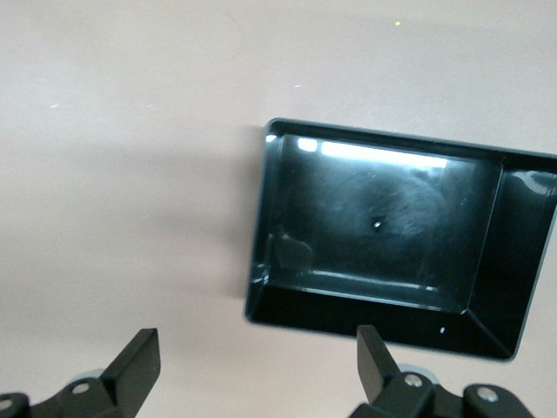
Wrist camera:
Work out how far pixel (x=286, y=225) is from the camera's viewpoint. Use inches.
approx. 18.7 inches
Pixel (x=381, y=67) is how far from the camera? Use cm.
approx. 43.0 centimeters
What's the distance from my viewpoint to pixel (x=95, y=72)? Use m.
approx. 0.456 meters
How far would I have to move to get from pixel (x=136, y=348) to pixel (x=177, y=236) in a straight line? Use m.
approx. 0.374 meters
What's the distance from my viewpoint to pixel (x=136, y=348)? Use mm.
approx. 129 millimeters
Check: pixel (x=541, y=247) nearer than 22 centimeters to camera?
no
